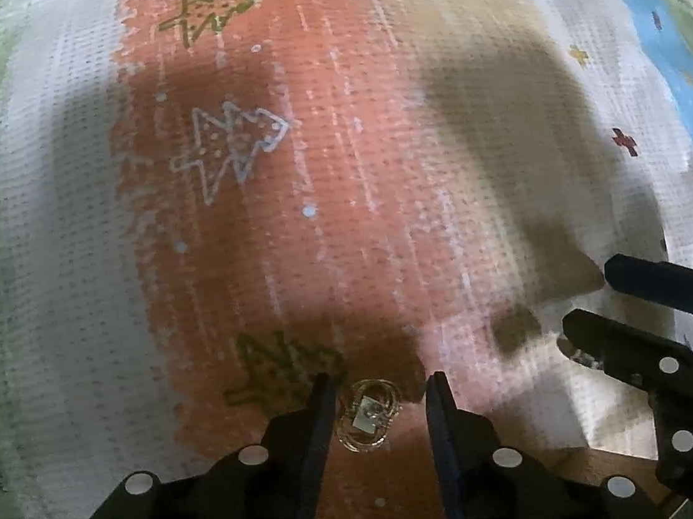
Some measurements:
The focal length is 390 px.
Width of the small gold charm greater than 0.027 metres? (yes/no)
No.
depth of the small gold charm
Give it in m.
0.123 metres.
